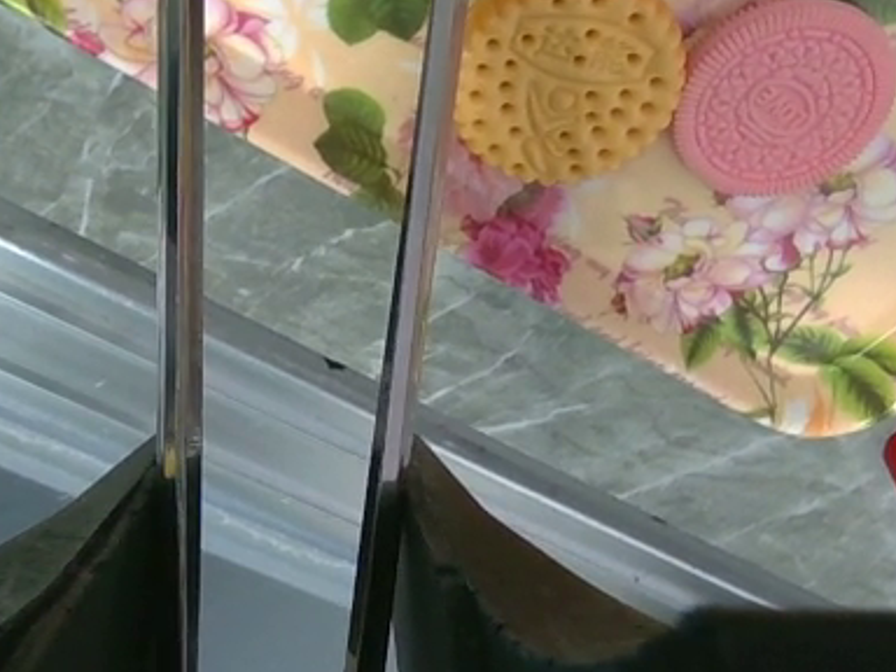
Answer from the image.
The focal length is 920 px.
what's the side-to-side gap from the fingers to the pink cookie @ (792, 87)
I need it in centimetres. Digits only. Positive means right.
10.3

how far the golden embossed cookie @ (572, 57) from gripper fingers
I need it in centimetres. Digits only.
9.9

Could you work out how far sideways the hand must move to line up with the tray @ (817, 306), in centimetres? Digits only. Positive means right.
13.2

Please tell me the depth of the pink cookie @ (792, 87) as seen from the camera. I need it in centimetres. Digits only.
18.8

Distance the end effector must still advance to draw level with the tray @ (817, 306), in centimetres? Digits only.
7.5

